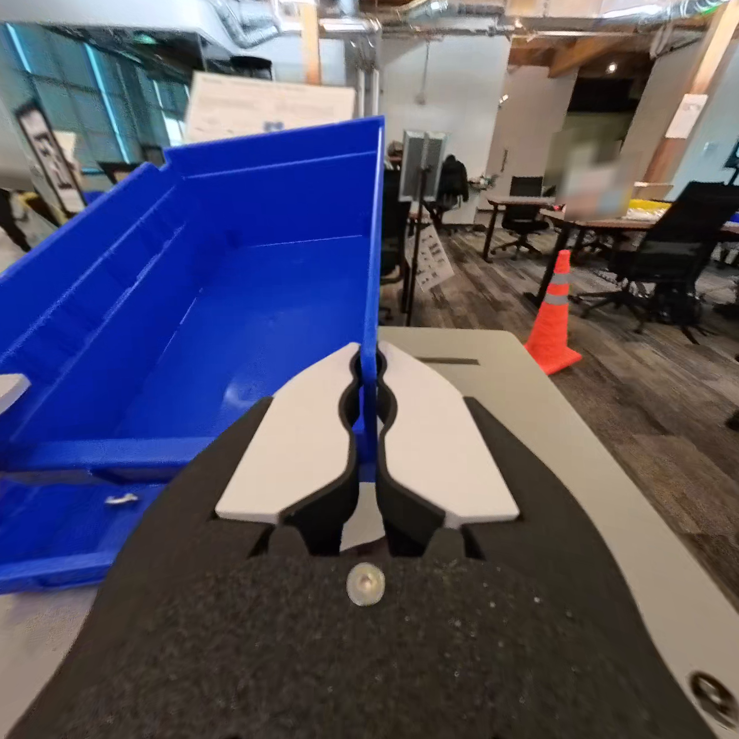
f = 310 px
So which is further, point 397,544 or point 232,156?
point 397,544
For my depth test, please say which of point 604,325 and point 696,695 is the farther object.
point 604,325
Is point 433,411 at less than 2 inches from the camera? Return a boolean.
false
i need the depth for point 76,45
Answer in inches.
187.4 inches
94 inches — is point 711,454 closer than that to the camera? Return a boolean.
true
